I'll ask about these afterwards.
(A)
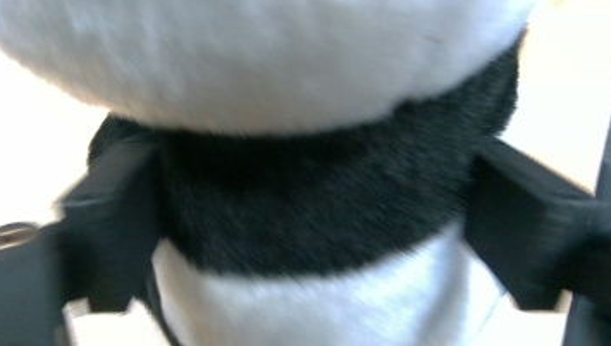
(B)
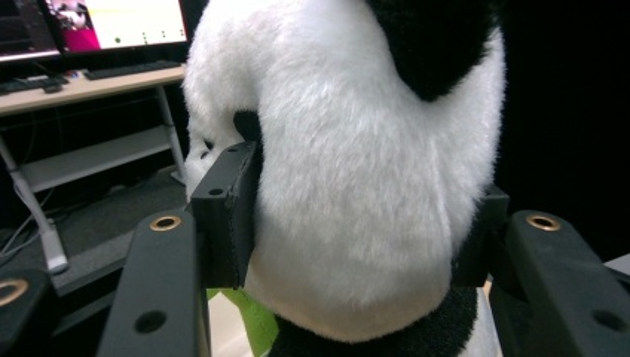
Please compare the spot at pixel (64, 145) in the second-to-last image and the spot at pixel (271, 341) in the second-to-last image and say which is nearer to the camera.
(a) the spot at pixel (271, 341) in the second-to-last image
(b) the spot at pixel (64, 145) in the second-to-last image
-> a
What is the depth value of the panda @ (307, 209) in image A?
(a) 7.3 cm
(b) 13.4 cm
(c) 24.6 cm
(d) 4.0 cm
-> a
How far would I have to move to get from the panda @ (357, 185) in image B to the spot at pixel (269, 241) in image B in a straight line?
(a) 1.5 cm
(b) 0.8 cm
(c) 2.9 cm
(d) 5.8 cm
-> c
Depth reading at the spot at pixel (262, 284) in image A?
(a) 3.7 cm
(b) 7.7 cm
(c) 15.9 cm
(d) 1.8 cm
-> b
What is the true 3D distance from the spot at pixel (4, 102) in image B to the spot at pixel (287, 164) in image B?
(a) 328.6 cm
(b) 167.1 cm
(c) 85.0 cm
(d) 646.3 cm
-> b
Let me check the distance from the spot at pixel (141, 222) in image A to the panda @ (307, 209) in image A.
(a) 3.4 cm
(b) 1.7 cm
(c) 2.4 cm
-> a
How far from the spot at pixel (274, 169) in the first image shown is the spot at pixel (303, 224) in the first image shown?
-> 1.2 cm
